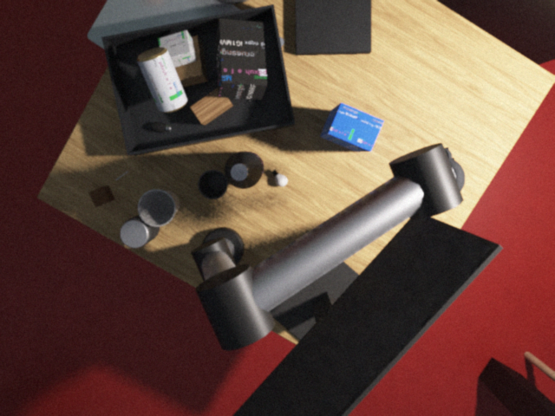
How far off is the monitor near (x=367, y=319) from whoever took this picture?
A) 257mm
B) 823mm
C) 144mm
D) 460mm
=> B
Depth order question: does the jar near (x=137, y=232) come after pixel (x=153, y=271) going away from the camera?
A) No
B) Yes
=> A
Would you say pixel (x=284, y=316) is behind the box near (x=179, y=48), depth-wise, from the camera's view?
A) No
B) Yes
=> B
the bottle near (x=243, y=170) further than 1000mm from cam
A) No
B) Yes
=> A
Let me know whether pixel (x=260, y=190) is farther from the camera than 2500mm.
A) Yes
B) No
=> B
